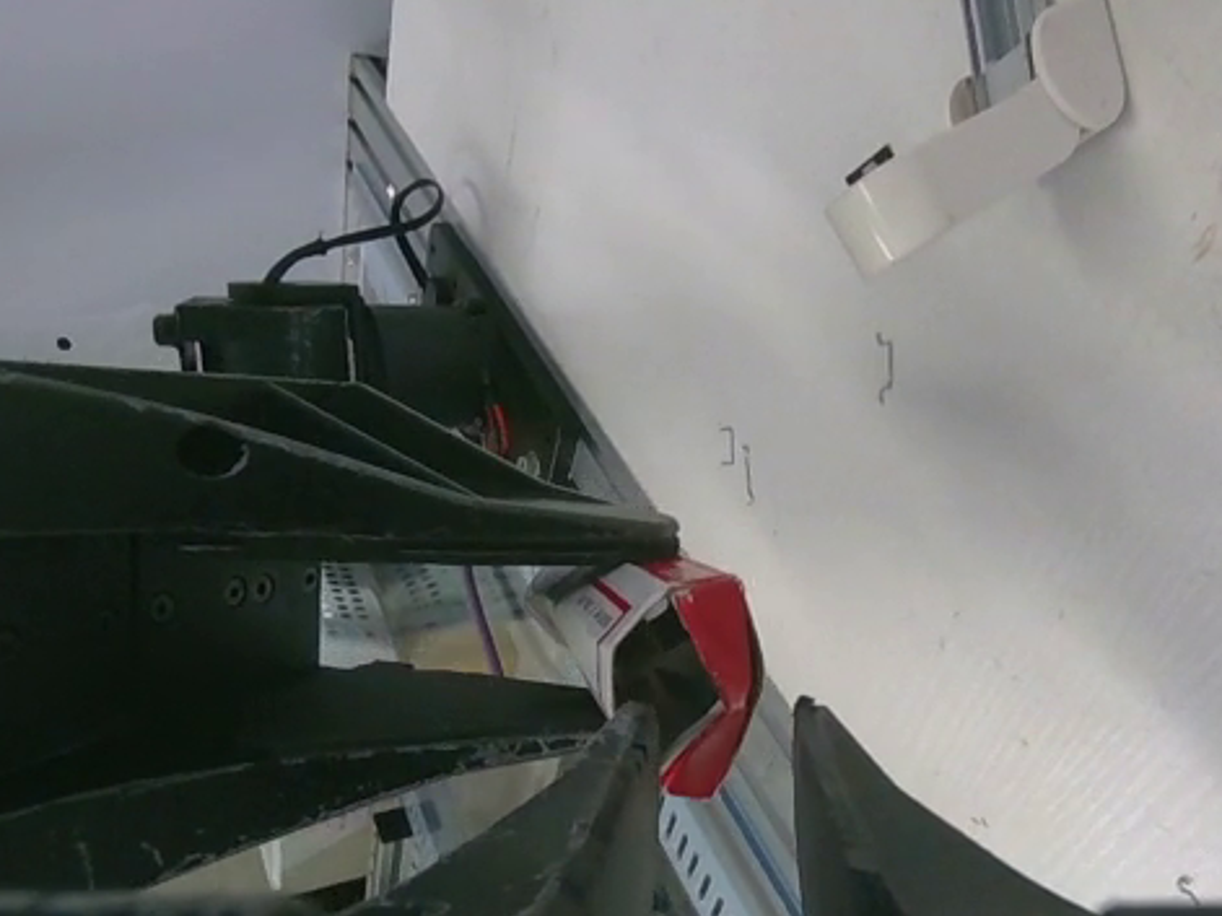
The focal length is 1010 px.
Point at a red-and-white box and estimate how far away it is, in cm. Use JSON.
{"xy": [660, 634], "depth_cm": 15.7}
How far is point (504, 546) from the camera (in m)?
0.17
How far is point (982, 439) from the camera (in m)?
0.26
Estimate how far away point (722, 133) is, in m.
0.33
